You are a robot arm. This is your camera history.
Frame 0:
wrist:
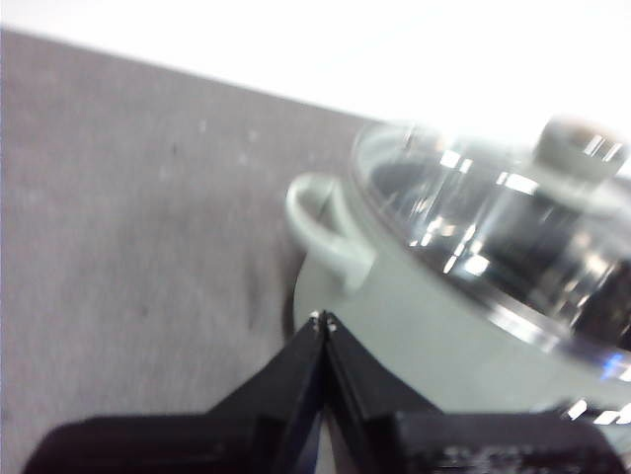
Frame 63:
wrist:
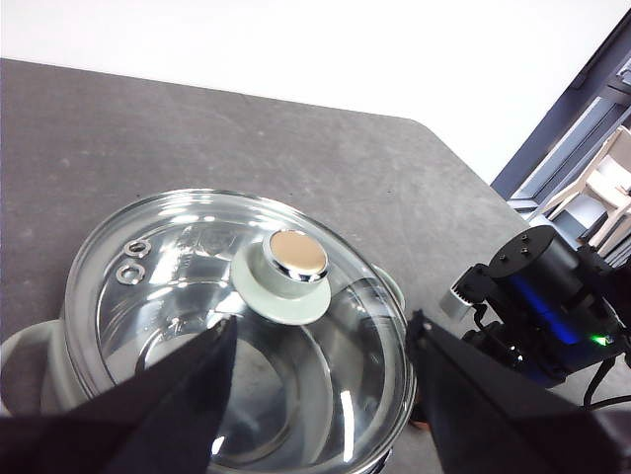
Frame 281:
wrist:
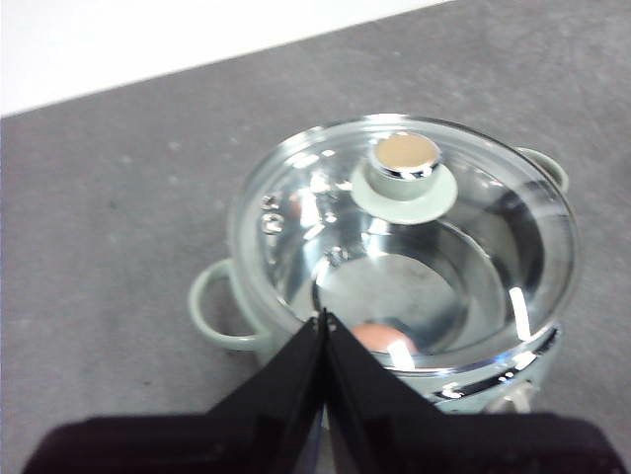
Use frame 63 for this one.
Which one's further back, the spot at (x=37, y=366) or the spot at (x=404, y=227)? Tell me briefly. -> The spot at (x=404, y=227) is the more distant one.
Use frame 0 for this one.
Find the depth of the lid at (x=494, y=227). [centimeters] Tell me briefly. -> Estimated at 36.1 cm.
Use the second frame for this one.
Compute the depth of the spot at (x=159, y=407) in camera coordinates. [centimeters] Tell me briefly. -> About 8.3 cm.
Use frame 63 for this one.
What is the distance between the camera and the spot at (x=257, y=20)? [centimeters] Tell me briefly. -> The depth is 78.0 cm.
